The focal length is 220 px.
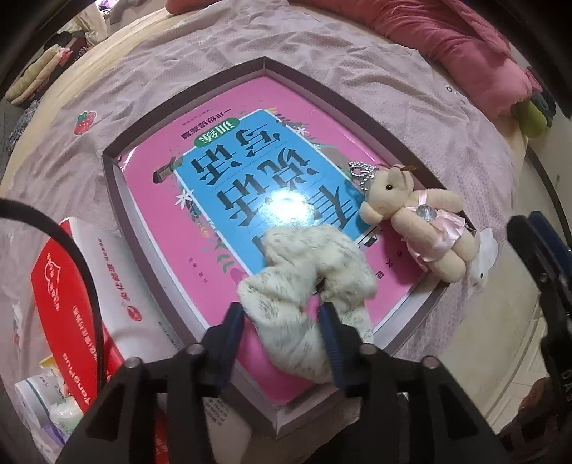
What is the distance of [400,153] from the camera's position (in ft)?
0.54

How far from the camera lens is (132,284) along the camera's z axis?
0.12 metres

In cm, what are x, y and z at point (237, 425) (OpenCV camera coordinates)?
(-2.7, 10.2, 9.4)

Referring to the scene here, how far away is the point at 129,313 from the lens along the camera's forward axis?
0.321ft

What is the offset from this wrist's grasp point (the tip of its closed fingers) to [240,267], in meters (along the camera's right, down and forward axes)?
(-0.031, -0.021, 0.029)

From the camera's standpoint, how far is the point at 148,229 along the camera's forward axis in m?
0.17

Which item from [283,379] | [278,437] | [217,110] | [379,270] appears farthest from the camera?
[217,110]

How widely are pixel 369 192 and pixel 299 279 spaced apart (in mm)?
87

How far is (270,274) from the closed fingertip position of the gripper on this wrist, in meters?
0.02

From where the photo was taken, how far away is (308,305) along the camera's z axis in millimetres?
133

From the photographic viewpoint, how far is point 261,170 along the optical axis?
179 mm

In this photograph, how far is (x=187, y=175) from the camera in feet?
0.59

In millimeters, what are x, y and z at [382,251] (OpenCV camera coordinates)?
(79, 2, 163)

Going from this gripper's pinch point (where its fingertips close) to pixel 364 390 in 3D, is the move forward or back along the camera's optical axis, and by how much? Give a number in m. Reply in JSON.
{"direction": "back", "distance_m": 0.067}

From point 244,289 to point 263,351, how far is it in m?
0.05

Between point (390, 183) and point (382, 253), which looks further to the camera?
point (382, 253)

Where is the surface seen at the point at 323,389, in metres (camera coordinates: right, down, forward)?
(0.027, 0.097, 0.127)

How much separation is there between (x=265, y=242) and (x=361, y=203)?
3.56 inches

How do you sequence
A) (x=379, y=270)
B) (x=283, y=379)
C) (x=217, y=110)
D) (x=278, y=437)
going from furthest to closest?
(x=217, y=110) → (x=379, y=270) → (x=283, y=379) → (x=278, y=437)

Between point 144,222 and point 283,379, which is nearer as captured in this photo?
point 283,379

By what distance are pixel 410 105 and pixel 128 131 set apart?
334 mm

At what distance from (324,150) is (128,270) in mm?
190

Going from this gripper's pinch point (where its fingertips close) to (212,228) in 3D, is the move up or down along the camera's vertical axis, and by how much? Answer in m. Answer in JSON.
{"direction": "up", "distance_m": 0.051}

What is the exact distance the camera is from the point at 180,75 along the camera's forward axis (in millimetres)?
229

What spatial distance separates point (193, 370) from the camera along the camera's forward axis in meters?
0.07

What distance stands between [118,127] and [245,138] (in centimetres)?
19.8

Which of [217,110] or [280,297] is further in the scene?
[217,110]
